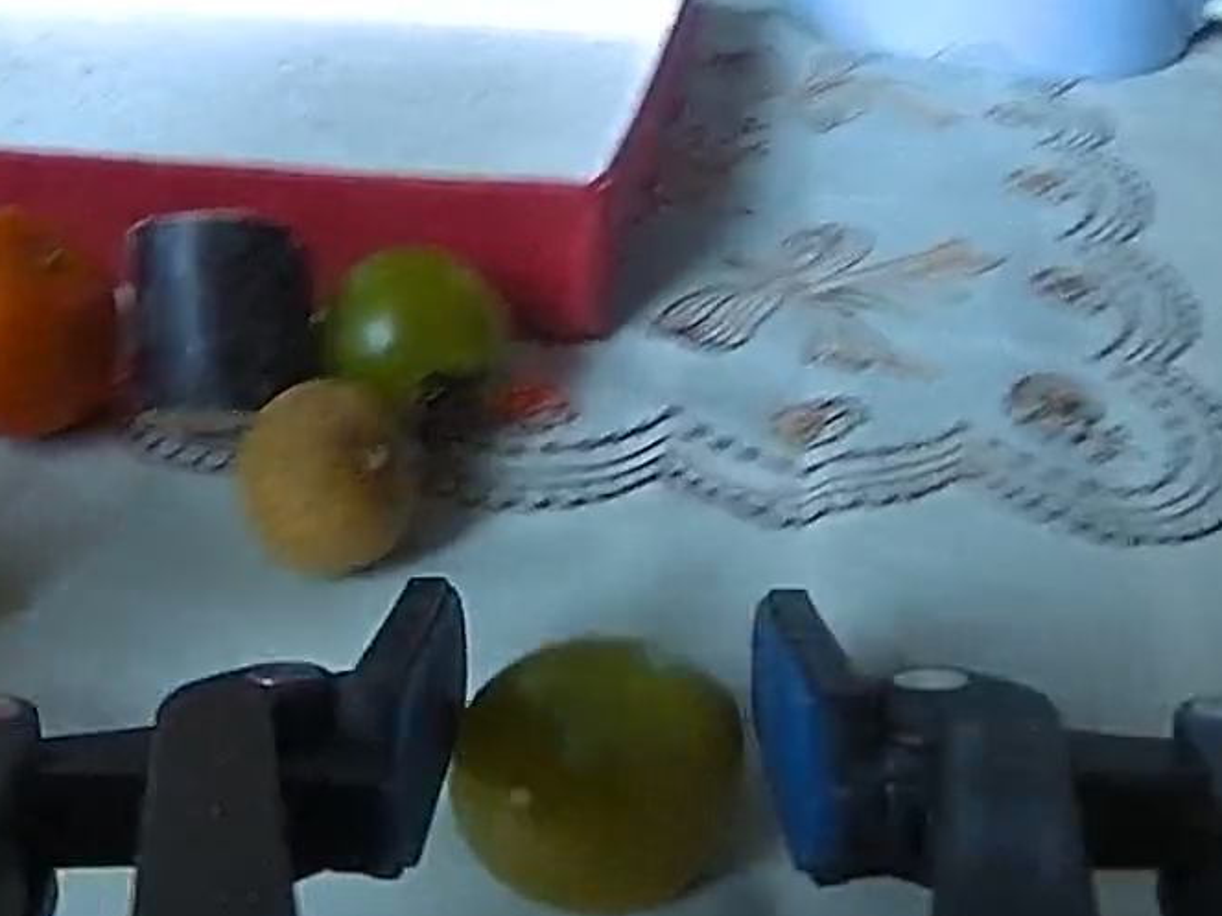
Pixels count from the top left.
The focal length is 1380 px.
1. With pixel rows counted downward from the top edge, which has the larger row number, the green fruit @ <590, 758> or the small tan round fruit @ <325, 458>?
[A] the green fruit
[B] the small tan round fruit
A
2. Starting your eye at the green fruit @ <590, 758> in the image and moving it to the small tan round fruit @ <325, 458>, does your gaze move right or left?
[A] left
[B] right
A
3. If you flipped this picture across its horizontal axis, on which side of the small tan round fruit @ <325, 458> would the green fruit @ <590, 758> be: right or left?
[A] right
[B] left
A
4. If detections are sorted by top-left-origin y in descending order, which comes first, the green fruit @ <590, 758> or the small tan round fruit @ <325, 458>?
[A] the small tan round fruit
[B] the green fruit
B
